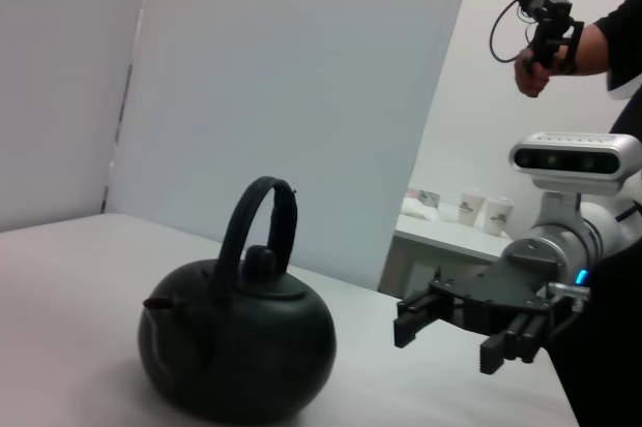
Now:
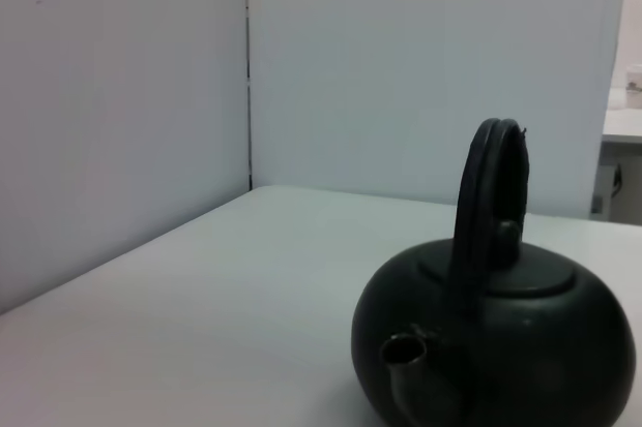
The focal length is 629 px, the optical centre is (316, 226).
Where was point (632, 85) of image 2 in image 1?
[464, 204]
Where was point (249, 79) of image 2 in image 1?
[120, 122]
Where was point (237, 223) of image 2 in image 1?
[79, 237]
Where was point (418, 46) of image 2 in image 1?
[270, 124]
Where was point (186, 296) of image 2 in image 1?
[15, 281]
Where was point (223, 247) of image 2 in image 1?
[60, 252]
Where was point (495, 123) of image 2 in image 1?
[269, 179]
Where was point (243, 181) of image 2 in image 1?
[96, 205]
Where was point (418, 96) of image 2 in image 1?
[263, 165]
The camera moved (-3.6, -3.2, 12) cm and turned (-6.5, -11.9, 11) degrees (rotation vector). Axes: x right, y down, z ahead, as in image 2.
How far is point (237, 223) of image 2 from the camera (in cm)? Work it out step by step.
In image 1: (79, 237)
Lens distortion: small
Corrected for the turn = (79, 237) rotated by (6.5, 11.9, -11) degrees = (218, 198)
Disparity in y = 198 − 223 = -25 px
Pixels from centre = 198 − 226 = -28 px
Depth = (focal length × move down − pixels from centre × move ahead) / disparity = (629 × (-3.2) − (-28) × 12) / (-25) = (-2012.8 − (-336)) / (-25) = -1676.8 / (-25) = 67.1 cm
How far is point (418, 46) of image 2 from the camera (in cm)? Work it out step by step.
In image 1: (270, 124)
Lens distortion: small
Corrected for the turn = (270, 124) rotated by (6.5, 11.9, -11) degrees = (375, 47)
Disparity in x = 375 − 418 = -43 px
Pixels from centre = 375 − 316 = 59 px
Depth = (focal length × move right − pixels from centre × move ahead) / disparity = (629 × (-3.6) − 59 × 12) / (-43) = (-2264.4 − 708) / (-43) = -2972.4 / (-43) = 69.1 cm
